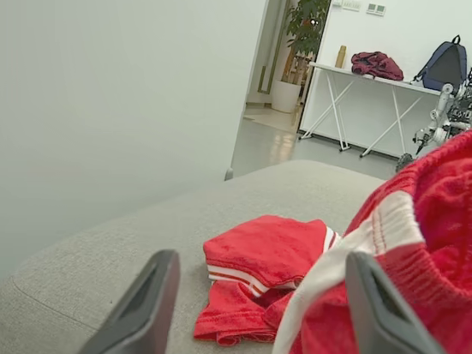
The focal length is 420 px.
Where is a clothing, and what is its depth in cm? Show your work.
Position in the image: (373, 63)
Endpoints: (351, 60), (399, 68)
Apparent size = sqrt((399 - 351)**2 + (68 - 60)**2) = 49 px
Real size ~ 44.2 cm
Distance from the camera = focal length * real size / apparent size = 420 * 44.2 / 49 = 378.9 cm
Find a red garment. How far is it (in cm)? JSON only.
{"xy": [262, 254], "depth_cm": 41.0}
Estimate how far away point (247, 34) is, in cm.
125.9
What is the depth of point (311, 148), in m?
4.06
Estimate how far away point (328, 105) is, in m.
4.30
